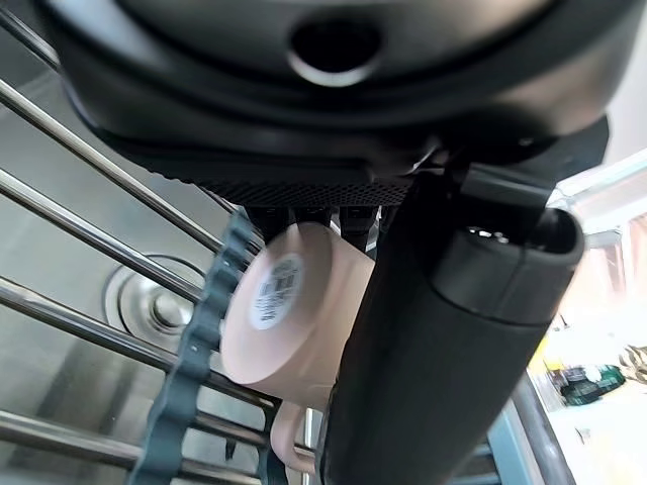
point (523, 240) camera depth: 61 millimeters
point (300, 294) camera depth: 117 millimeters
point (390, 333) camera depth: 76 millimeters
point (468, 238) camera depth: 60 millimeters
point (451, 332) camera depth: 68 millimeters
point (393, 454) camera depth: 83 millimeters
point (428, 166) distance from viewpoint: 69 millimeters
